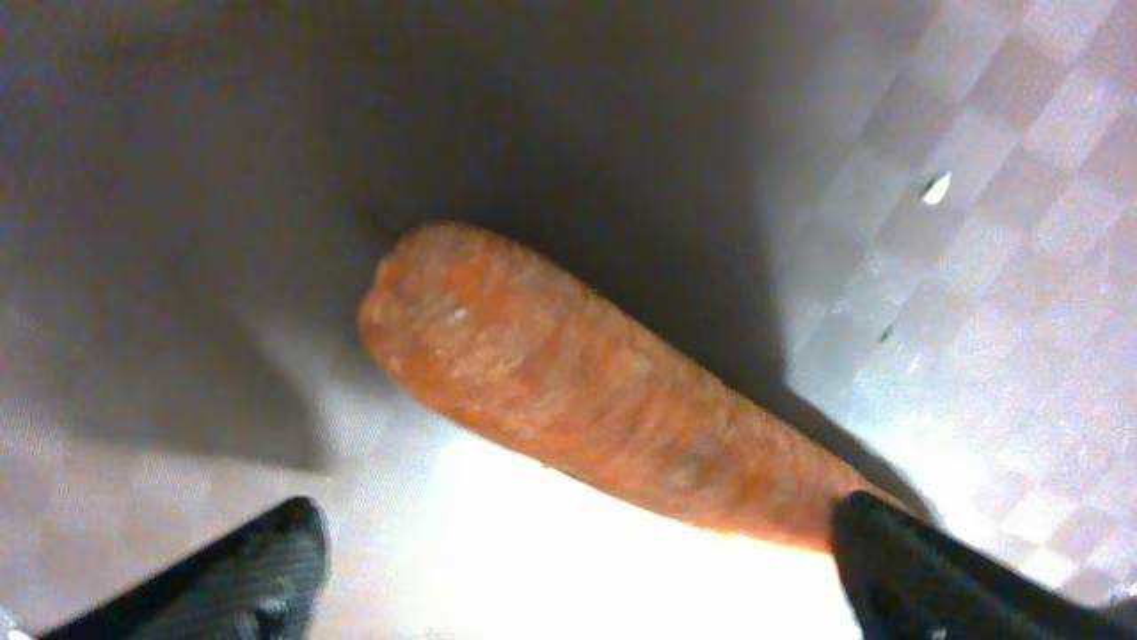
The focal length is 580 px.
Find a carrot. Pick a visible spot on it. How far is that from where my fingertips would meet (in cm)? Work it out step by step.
Where the fingertips would meet: at (567, 525), depth: about 9.5 cm
Carrot: at (500, 340), depth: about 8.0 cm
Ahead = object depth - fingertip depth = 8.0 - 9.5 = -1.5 cm
Right of the fingertips: about -0.9 cm
Down from the fingertips: about -3.1 cm
Straight-line distance = sqrt(ahead^2 + right^2 + down^2) = sqrt((-1.5)^2 + (-0.9)^2 + (-3.1)^2) = 3.6 cm
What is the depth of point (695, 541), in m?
0.118
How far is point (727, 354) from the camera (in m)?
0.104
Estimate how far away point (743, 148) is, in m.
0.091
